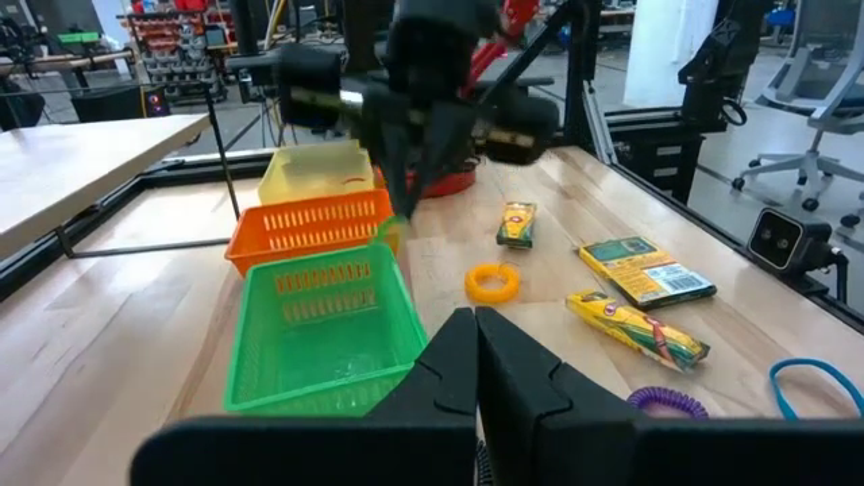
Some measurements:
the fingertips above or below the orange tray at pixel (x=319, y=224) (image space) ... below
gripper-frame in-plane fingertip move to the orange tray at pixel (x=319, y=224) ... 5.4 in to the left; 3.2 in down
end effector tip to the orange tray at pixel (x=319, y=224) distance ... 15.2 in
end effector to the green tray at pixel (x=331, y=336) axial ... 8.2 in
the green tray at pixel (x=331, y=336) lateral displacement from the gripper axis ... 3.7 in to the left
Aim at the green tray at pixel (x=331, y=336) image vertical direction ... down
